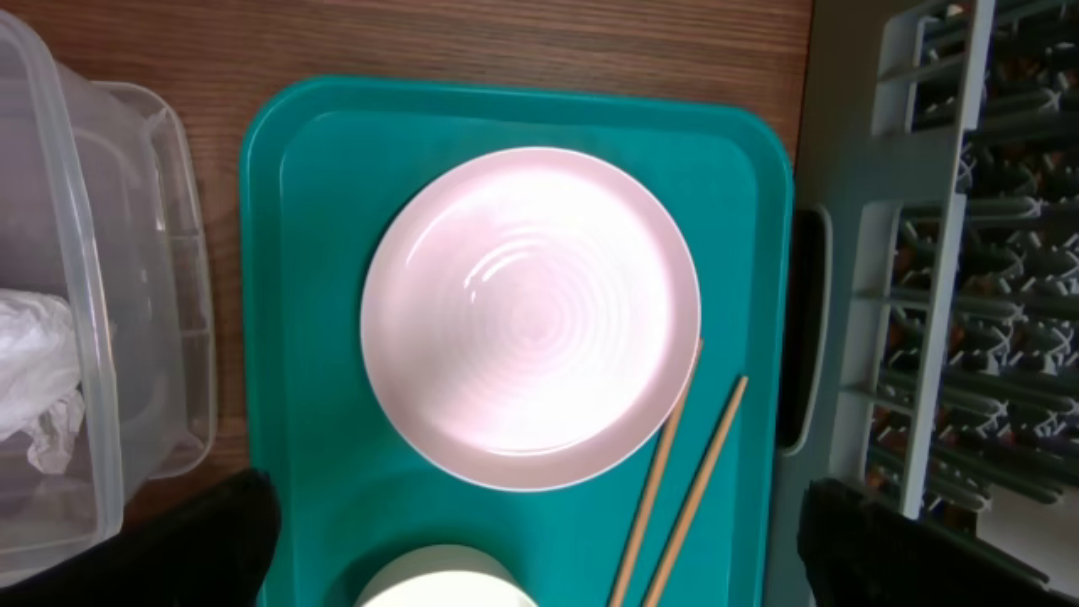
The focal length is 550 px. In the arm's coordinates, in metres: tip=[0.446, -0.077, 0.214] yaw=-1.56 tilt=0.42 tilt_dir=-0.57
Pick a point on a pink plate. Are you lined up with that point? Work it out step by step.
Pink plate: at (530, 311)
Going straight down, the gripper lands at: (447, 326)
Offset right in the image ≈ 0.046 m
Offset up in the image ≈ 0.008 m
Image right, in the arm's axes = (cos(yaw), sin(yaw)) = (cos(-1.56), sin(-1.56)) = (0.011, -1.000)
Image up, in the arm's axes = (-sin(yaw), cos(yaw)) = (1.000, 0.011)
Move = offset right × image right + offset up × image up = 0.046 × (0.011, -1.000) + 0.008 × (1.000, 0.011) = (0.009, -0.046) m
Goal = tip + move = (0.446, -0.077) + (0.009, -0.046) = (0.455, -0.123) m
Distance to move = √(0.009² + (-0.046)²) = 0.047 m
Lined up (within 0.02 m)? 0.047 ≥ 0.02, so no
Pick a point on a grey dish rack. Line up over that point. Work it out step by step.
Grey dish rack: at (912, 294)
Going straight down, the gripper lands at: (447, 326)
Offset right in the image ≈ 0.226 m
Offset up in the image ≈ 0.023 m
Image right, in the arm's axes = (cos(yaw), sin(yaw)) = (cos(-1.56), sin(-1.56)) = (0.011, -1.000)
Image up, in the arm's axes = (-sin(yaw), cos(yaw)) = (1.000, 0.011)
Move = offset right × image right + offset up × image up = 0.226 × (0.011, -1.000) + 0.023 × (1.000, 0.011) = (0.025, -0.226) m
Goal = tip + move = (0.446, -0.077) + (0.025, -0.226) = (0.471, -0.303) m
Distance to move = √(0.025² + (-0.226)²) = 0.227 m
Already lined up (within 0.02 m)? 0.227 ≥ 0.02, so no
